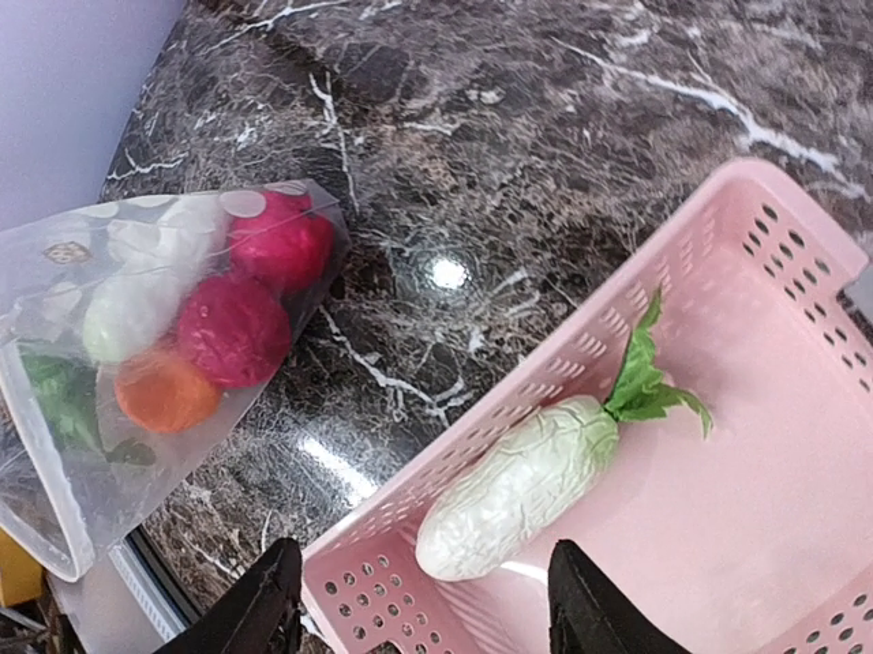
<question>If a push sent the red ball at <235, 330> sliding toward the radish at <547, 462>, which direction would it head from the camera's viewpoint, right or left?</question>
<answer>right</answer>
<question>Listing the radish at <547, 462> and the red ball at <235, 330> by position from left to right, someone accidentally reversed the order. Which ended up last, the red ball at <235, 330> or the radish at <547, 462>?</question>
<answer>the red ball</answer>
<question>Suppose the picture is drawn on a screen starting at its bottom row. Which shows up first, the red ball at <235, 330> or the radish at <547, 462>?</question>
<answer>the radish</answer>
